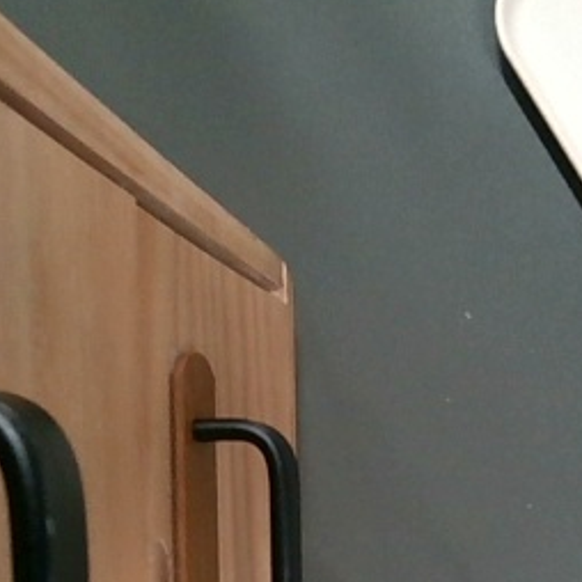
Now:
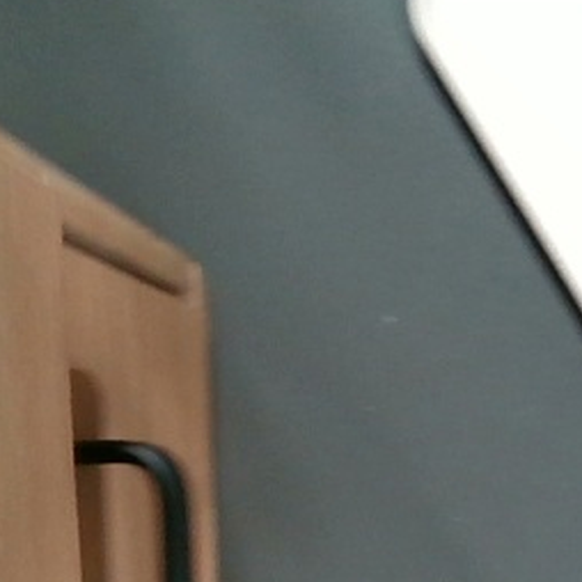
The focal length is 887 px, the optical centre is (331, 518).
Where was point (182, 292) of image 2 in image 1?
[273, 287]
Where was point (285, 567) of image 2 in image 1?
[365, 549]
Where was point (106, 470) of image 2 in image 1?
[217, 447]
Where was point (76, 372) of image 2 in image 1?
[193, 355]
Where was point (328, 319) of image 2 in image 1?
[411, 314]
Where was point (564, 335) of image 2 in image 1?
out of view
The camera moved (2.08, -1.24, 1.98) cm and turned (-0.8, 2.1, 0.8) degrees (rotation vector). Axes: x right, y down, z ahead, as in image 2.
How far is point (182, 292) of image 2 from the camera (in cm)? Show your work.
In image 1: (273, 287)
Lens distortion: small
Without the rotation = (273, 287) rotated by (0.8, -2.1, -0.8) degrees = (237, 274)
Shift in x = 237 - 182 = 55 px
Pixels from centre = 237 - 331 = -94 px
Depth = (focal length * move right - pixels from centre * move ahead) / shift = (887 * 2.08 - (-94) * 1.98) / 55 = (1844.96 - (-186.12)) / 55 = 2031.08 / 55 = 36.9 cm
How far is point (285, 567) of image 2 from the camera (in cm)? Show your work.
In image 1: (365, 549)
Lens distortion: small
Without the rotation = (365, 549) rotated by (0.8, -2.1, -0.8) degrees = (333, 536)
Shift in x = 333 - 285 = 48 px
Pixels from centre = 333 - 331 = 2 px
Depth = (focal length * move right - pixels from centre * move ahead) / shift = (887 * 2.08 - 2 * 1.98) / 48 = (1844.96 - 3.96) / 48 = 1841 / 48 = 38.4 cm
